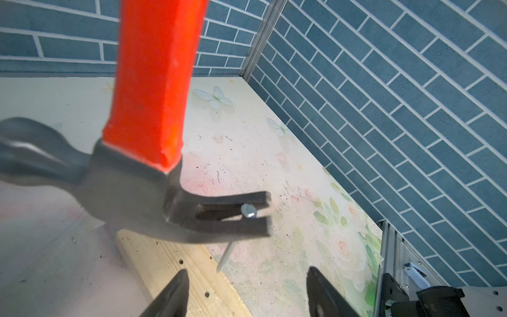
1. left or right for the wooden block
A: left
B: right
A
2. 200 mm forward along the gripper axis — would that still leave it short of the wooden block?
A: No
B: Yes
A
